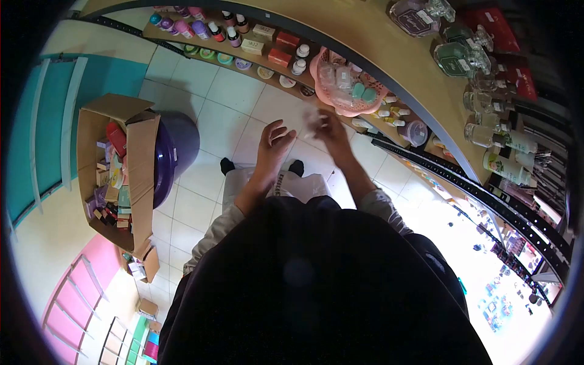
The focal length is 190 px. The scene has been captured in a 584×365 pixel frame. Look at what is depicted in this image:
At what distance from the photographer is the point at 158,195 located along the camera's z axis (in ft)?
2.17

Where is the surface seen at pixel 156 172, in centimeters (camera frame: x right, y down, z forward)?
(-56.0, -6.9, 61.6)

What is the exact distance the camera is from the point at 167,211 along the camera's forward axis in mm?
1191

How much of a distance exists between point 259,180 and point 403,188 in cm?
128.7

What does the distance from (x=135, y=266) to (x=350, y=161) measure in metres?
1.83

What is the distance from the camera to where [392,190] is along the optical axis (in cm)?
127.4

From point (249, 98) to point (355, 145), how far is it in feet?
2.33

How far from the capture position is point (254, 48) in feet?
1.37

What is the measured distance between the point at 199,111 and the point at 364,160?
108.7 centimetres

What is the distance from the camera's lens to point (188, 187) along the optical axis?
1.09 meters

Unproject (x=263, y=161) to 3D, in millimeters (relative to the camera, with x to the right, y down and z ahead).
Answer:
(-58, -52, 355)

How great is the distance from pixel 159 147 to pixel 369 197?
729 millimetres

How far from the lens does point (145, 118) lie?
438mm

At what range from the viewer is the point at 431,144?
2.239 ft

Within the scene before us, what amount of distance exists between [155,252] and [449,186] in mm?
2320

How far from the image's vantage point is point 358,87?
0.52 metres

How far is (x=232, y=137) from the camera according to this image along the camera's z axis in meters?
1.03

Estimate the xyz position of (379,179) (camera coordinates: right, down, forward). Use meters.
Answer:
(0.617, -0.065, 1.238)
